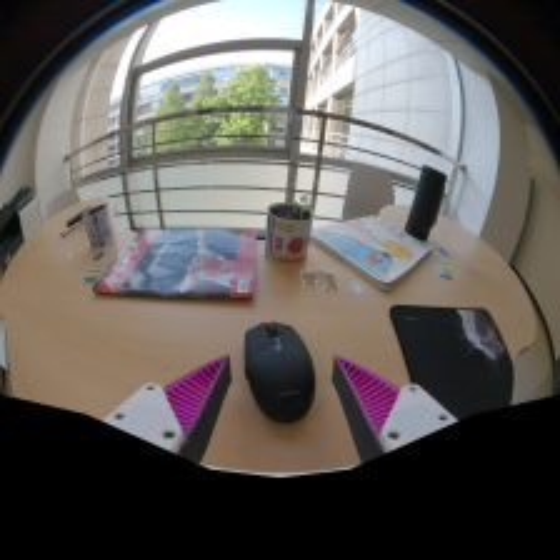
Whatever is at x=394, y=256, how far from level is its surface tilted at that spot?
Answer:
0 degrees
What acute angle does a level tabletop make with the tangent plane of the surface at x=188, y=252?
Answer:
1 degree
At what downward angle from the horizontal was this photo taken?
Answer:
39 degrees
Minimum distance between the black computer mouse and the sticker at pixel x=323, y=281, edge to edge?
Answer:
10.5 cm
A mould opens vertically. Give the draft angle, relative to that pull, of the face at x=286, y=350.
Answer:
80 degrees
